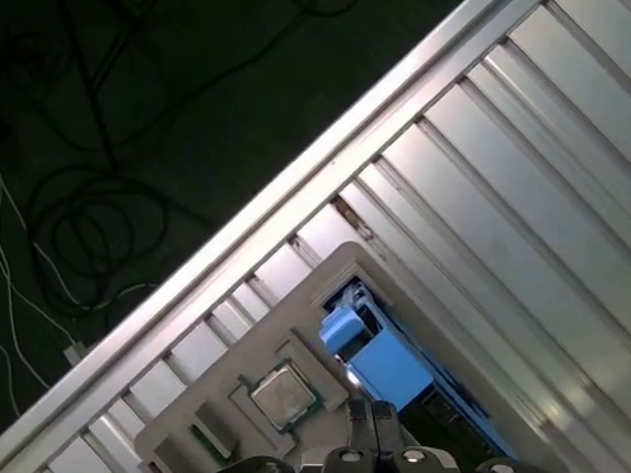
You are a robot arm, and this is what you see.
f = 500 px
The depth offset of the spot at pixel <183, 88> relative to the spot at pixel <450, 158> is 87.1 cm.
The distance from the camera to the spot at pixel <178, 305> is 35.5 cm.
Compared with the spot at pixel <450, 163>, the spot at pixel <277, 79> is farther from the lens by 85.8 cm.
